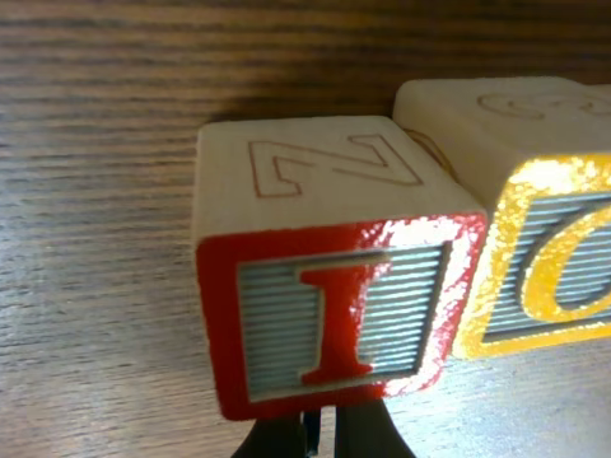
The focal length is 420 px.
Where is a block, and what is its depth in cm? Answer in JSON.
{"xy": [339, 227], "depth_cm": 3.7}
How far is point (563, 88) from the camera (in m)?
0.06
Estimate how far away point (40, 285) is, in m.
0.07
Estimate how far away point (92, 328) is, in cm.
7.7
